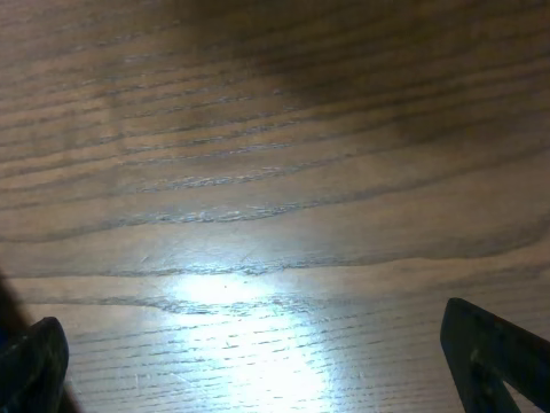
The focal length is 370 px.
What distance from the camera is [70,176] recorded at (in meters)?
0.158

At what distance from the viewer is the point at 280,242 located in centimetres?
16.6

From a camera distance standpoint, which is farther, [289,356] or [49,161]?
[289,356]

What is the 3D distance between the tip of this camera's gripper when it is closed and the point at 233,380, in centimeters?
10.2

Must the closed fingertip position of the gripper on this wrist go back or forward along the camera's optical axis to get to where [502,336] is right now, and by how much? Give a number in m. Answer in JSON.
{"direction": "back", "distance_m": 0.017}

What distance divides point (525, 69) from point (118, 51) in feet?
0.527

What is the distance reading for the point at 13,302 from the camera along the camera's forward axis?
0.562 feet

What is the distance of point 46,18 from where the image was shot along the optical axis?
0.143 m

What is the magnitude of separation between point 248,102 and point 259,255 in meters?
0.066

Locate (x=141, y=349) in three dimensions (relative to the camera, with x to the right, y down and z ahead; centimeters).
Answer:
(-6.6, 7.0, 17.8)

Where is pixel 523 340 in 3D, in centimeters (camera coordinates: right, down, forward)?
(4.7, 2.6, 7.5)

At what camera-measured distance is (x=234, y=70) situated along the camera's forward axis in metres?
0.149

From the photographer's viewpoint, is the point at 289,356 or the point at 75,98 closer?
the point at 75,98

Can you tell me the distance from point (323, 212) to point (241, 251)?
40 mm

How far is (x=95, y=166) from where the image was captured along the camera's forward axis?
15.7 cm

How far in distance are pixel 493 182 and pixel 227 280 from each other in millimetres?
120

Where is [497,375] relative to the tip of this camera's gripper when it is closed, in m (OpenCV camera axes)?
(0.054, 0.000, -0.015)

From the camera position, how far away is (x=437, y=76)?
15.1 cm

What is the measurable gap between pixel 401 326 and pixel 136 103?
153 mm

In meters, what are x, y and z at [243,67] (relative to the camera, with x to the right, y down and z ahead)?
(-0.013, -0.056, 0.149)

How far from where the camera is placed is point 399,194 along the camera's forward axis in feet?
0.530

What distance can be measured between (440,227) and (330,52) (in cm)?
8.7

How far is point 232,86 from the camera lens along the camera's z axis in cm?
15.0

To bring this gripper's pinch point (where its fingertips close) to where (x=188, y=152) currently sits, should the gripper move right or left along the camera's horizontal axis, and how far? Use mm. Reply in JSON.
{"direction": "left", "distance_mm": 29}
